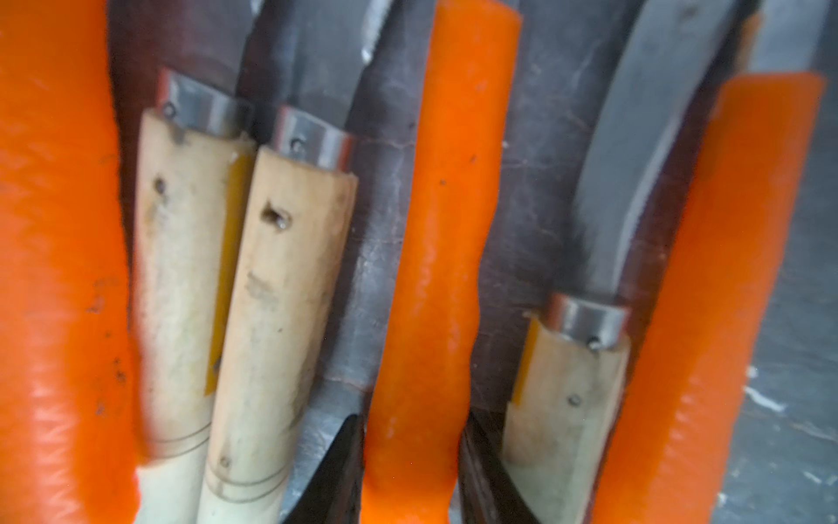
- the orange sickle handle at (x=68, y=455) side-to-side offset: left: 0.072 m
